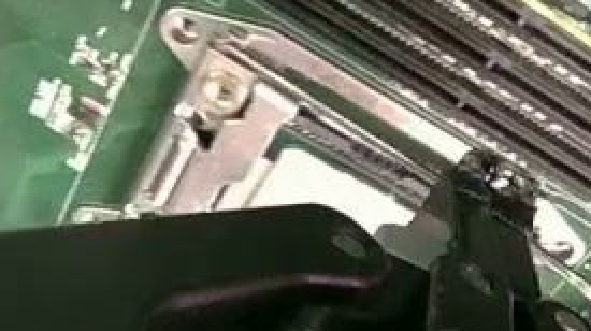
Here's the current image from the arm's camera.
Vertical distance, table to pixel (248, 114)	0.000 metres
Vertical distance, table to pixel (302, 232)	0.070 metres
